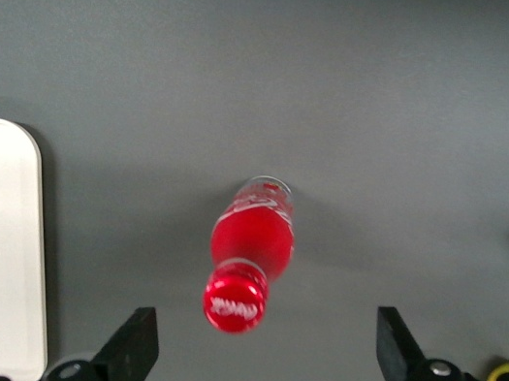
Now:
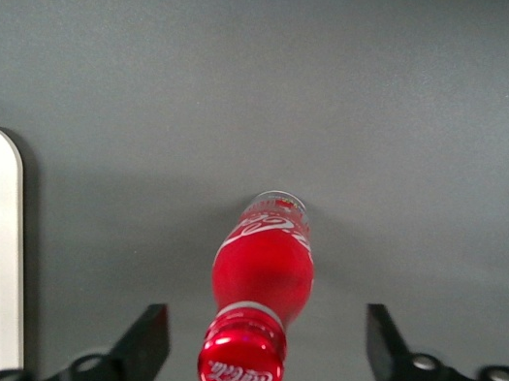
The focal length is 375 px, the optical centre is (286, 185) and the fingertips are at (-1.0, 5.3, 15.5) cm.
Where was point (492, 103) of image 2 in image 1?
[450, 97]
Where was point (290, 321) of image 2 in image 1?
[273, 278]
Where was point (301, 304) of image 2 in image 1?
[283, 267]
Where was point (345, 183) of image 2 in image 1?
[325, 169]
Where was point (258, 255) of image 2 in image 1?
[247, 227]
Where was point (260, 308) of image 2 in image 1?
[249, 263]
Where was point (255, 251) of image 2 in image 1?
[245, 224]
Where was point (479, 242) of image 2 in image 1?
[442, 219]
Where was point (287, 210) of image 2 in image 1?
[273, 192]
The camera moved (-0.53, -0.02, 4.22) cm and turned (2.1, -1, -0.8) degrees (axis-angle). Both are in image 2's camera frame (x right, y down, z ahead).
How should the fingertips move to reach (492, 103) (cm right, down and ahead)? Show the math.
Same point in image 1: (450, 97)
Lens distortion: small
Without the rotation = (450, 97) rotated by (-2.1, 1, 0.8) degrees = (458, 113)
Disparity in x = 458 - 492 = -34 px
Pixels from centre = 458 - 286 = 172 px
Depth = (focal length * move right - pixels from centre * move ahead) / disparity = (375 * (-0.53) - 172 * 4.22) / (-34) = (-198.75 - 725.84) / (-34) = -924.59 / (-34) = 27.2 cm
Right of the camera: about 15.1 cm
Down from the camera: about -6.1 cm
Offset = (right, down, depth) - fingertips = (15.1, -6.1, 27.2) - (-1.0, 5.3, 15.5) = (16.1, -11.4, 11.7) cm
If I closed now, would that point be between the fingertips? no
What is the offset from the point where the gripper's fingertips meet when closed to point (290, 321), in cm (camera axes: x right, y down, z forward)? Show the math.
Same point in image 1: (273, 278)
Lens distortion: small
Without the rotation = (273, 278) rotated by (-2.1, 1, 0.8) degrees = (278, 293)
Disparity in y = 293 - 321 = -28 px
Pixels from centre = 293 - 185 = 108 px
Depth = (focal length * move down - pixels from centre * move ahead) / disparity = (375 * (-0.02) - 108 * 4.22) / (-28) = (-7.5 - 455.76) / (-28) = -463.26 / (-28) = 16.5 cm
Right of the camera = (x - centre x) * depth / focal length = (290 - 286) * 16.5 / 375 = 0.2 cm
Down from the camera = (y - centre y) * depth / focal length = (321 - 185) * 16.5 / 375 = 6.0 cm
Offset = (right, down, depth) - fingertips = (0.2, 6.0, 16.5) - (-1.0, 5.3, 15.5) = (1.2, 0.7, 1.0) cm
If I closed now, would that point be between the fingertips? maybe
